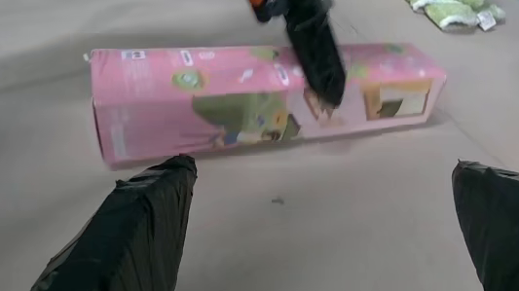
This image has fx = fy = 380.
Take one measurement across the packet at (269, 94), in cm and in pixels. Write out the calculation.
True size ≈ 6.9 cm
Edge pixels: (262, 45), (276, 142)
Size in pixels = √((276 - 262)² + (142 - 45)²) = 98 px
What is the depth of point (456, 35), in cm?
48.8
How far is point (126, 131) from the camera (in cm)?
22.9
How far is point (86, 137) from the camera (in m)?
0.247
